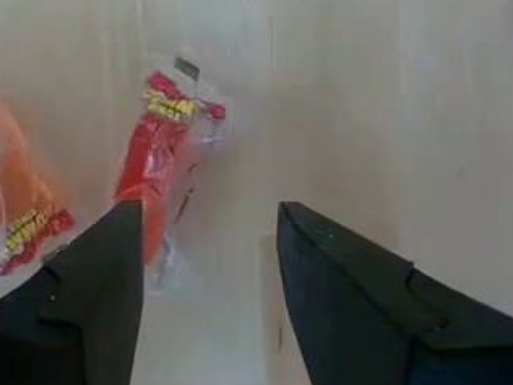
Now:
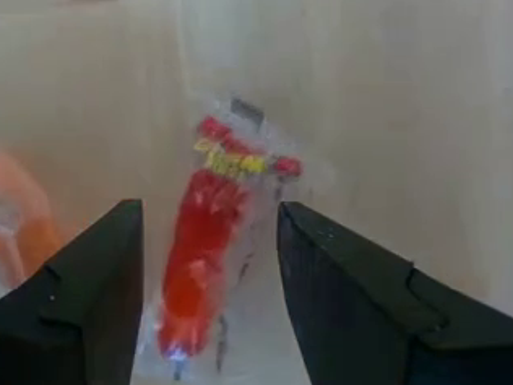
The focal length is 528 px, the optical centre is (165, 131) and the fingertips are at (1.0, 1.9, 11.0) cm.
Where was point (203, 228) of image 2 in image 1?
[147, 158]
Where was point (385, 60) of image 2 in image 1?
[310, 33]
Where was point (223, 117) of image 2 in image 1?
[168, 72]
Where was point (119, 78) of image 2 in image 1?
[85, 39]
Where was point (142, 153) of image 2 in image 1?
[101, 99]
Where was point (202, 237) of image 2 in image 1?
[146, 166]
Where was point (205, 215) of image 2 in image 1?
[148, 148]
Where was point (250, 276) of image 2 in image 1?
[192, 210]
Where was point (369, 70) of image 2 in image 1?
[295, 41]
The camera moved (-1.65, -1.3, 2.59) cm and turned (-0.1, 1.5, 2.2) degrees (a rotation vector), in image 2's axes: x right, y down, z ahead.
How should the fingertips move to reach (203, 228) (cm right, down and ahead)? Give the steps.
Same point in image 1: (147, 158)
Lens distortion: small
Without the rotation = (147, 158) rotated by (0.1, -1.5, -2.2) degrees = (134, 158)
Shift in y = 158 - 228 = -70 px
Pixels from centre = 158 - 131 = 27 px
Depth = (focal length × move down - pixels from centre × move ahead) / shift = (528 × (-1.3) - 27 × 2.59) / (-70) = (-686.4 - 69.93) / (-70) = -756.33 / (-70) = 10.8 cm
Right of the camera = (x - centre x) × depth / focal length = (203 - 165) × 10.8 / 528 = 0.8 cm
Down from the camera = (y - centre y) × depth / focal length = (228 - 131) × 10.8 / 528 = 2.0 cm
Offset = (right, down, depth) - fingertips = (0.8, 2.0, 10.8) - (1.0, 1.9, 11.0) = (-0.2, 0.1, -0.2) cm
If I closed now, would that point be between the fingertips? yes
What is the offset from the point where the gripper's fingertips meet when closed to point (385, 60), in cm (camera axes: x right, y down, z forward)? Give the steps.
Same point in image 1: (310, 33)
Lens distortion: small
Without the rotation = (310, 33) rotated by (0.1, -1.5, -2.2) degrees = (291, 28)
Shift in x = 291 - 385 = -94 px
Pixels from centre = 291 - 165 = 126 px
Depth = (focal length × move right - pixels from centre × move ahead) / shift = (528 × (-1.65) - 126 × 2.59) / (-94) = (-871.2 - 326.34) / (-94) = -1197.54 / (-94) = 12.7 cm
Right of the camera = (x - centre x) × depth / focal length = (385 - 165) × 12.7 / 528 = 5.3 cm
Down from the camera = (y - centre y) × depth / focal length = (60 - 131) × 12.7 / 528 = -1.7 cm
Offset = (right, down, depth) - fingertips = (5.3, -1.7, 12.7) - (1.0, 1.9, 11.0) = (4.3, -3.6, 1.7) cm
If I closed now, would that point be between the fingertips? no
